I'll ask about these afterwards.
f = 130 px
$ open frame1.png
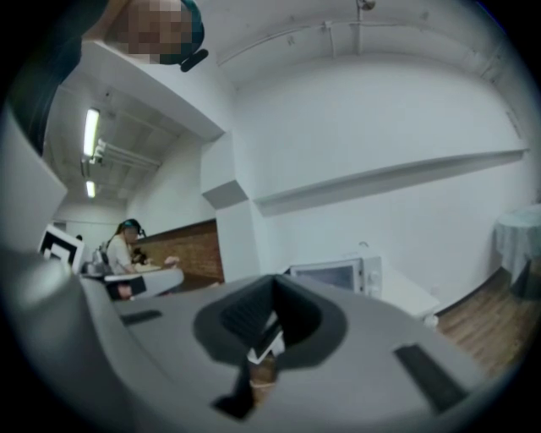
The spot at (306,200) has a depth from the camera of 1028 mm.
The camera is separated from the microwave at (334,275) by 507 mm.
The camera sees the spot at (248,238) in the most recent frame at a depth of 1002 mm.
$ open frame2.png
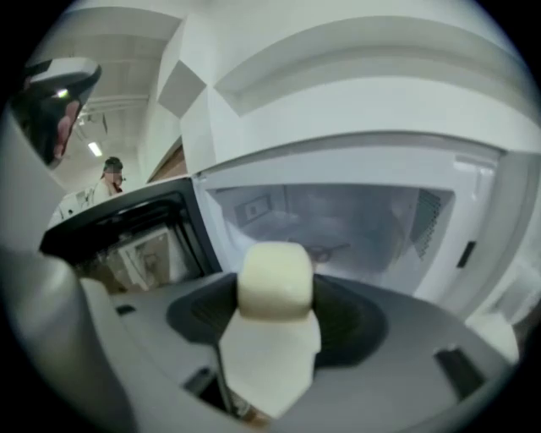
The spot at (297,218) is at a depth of 430 mm.
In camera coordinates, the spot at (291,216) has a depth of 439 mm.
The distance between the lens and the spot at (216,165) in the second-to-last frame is 1014 mm.
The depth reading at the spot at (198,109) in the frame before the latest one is 754 mm.
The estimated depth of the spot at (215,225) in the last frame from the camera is 224 mm.
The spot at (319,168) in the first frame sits 849 mm from the camera.
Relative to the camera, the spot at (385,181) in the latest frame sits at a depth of 64 mm.
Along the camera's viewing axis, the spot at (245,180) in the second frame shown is 137 mm out.
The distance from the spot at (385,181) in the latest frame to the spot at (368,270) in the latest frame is 233 mm.
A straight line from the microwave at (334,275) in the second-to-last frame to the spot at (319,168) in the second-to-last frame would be 691 mm long.
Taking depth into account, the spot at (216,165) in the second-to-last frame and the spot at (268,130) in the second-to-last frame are 565 mm apart.
